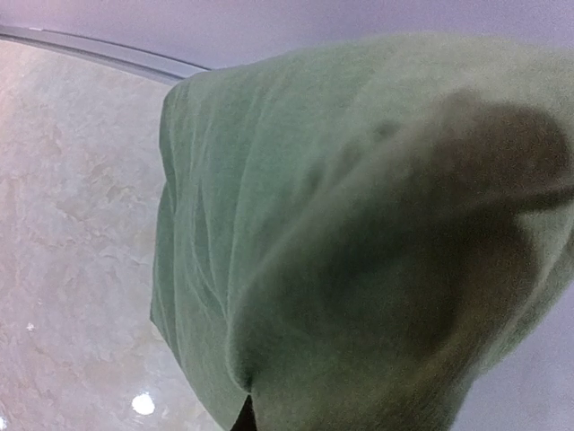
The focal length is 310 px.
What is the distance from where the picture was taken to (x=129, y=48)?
13.69 inches

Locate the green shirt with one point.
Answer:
[314, 225]

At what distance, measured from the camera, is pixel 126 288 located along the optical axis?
28.1 centimetres

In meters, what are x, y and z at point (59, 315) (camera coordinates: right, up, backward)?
(-0.261, -0.115, -0.268)

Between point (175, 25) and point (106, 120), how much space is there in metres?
0.14

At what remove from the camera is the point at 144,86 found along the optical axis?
323 mm

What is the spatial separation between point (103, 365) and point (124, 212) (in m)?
0.17

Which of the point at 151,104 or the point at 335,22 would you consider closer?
the point at 335,22

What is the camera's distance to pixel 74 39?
344 millimetres

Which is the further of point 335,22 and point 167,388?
point 167,388

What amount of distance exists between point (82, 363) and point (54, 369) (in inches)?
1.95

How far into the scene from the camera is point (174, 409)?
261 millimetres

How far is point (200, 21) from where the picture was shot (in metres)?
0.26

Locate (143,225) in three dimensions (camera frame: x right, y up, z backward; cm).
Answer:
(-15.1, -1.2, -29.4)

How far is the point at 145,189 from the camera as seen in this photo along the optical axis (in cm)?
30.1

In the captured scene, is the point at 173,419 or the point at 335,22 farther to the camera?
the point at 173,419

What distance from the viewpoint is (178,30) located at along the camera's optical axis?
0.932ft

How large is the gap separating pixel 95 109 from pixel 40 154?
9.6cm
